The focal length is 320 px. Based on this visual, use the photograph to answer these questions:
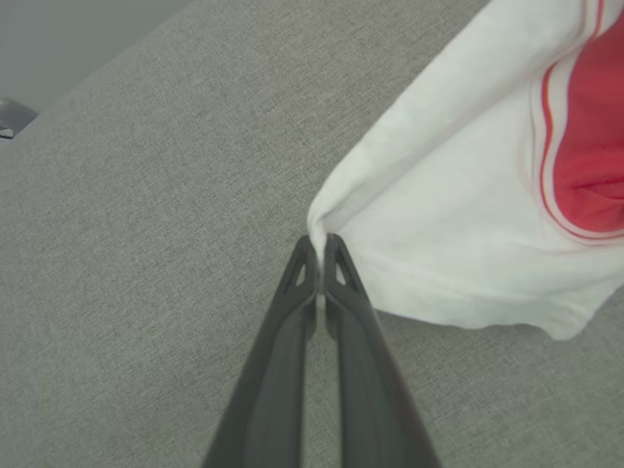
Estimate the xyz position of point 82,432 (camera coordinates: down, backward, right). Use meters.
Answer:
(0.117, -0.183, -0.135)

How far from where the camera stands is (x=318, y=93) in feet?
0.60

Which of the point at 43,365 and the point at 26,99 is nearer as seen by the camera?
the point at 43,365

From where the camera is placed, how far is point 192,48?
0.22 meters

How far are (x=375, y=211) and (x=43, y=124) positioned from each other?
0.28 meters

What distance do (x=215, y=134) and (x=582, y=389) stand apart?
23.2cm

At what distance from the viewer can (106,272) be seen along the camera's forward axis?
19.3 centimetres

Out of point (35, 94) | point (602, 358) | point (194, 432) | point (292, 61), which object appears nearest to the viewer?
point (602, 358)

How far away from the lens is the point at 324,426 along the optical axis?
0.16 m

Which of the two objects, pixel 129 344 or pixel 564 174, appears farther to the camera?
pixel 129 344

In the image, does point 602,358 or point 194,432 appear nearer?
point 602,358

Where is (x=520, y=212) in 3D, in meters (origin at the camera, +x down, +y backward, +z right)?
(-0.010, -0.146, 0.097)

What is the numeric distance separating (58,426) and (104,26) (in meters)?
0.46

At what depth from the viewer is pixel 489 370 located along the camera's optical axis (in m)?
0.15

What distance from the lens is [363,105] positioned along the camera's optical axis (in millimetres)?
177

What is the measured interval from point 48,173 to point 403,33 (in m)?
0.26

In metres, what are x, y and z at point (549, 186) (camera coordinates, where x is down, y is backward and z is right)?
(-0.023, -0.146, 0.111)

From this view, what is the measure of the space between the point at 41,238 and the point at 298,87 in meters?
0.20

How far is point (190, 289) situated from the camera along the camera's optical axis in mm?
179

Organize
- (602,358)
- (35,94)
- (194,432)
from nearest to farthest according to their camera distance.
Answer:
(602,358) → (194,432) → (35,94)

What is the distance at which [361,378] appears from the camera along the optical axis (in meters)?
0.06

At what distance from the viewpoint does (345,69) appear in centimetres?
18.4

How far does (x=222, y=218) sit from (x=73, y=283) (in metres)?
0.11
